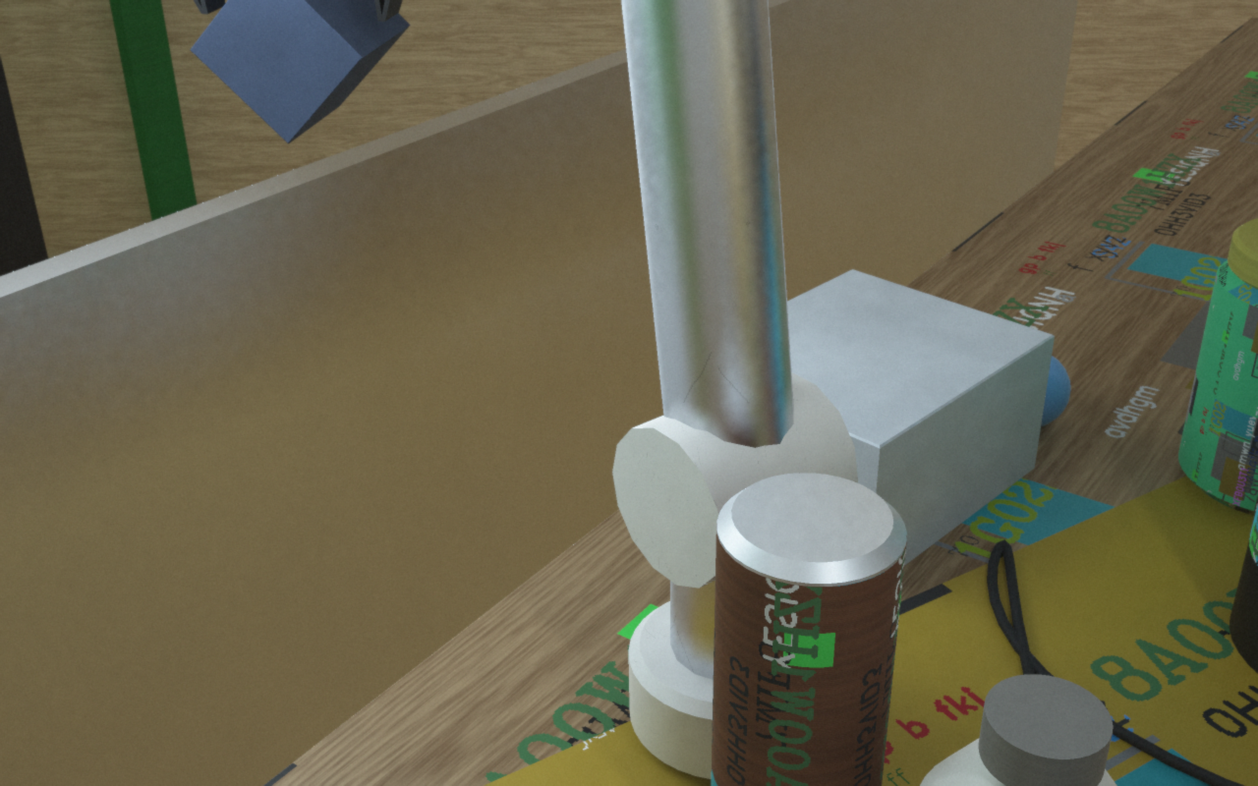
Depth-wise, the cube at pixel 296,55 or the spot at pixel 279,765: which comes first? cube at pixel 296,55
Depth-wise, the spot at pixel 78,152 or the spot at pixel 434,167: which comes first? spot at pixel 434,167
Depth-wise, the spot at pixel 509,576 or the spot at pixel 73,262: which comes first? spot at pixel 73,262
Depth-wise, the spot at pixel 328,716 or the spot at pixel 1048,767: which comes first? spot at pixel 1048,767
